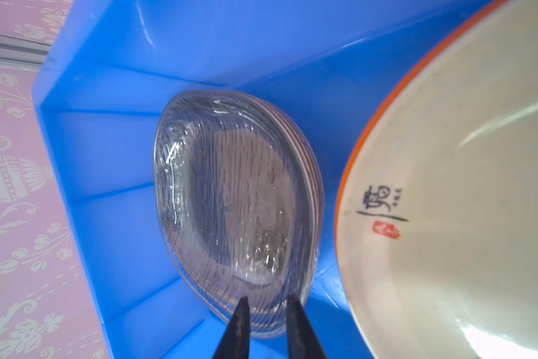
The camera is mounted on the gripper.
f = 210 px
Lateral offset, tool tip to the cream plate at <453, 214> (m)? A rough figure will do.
0.07 m right
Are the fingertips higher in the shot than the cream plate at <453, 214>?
no
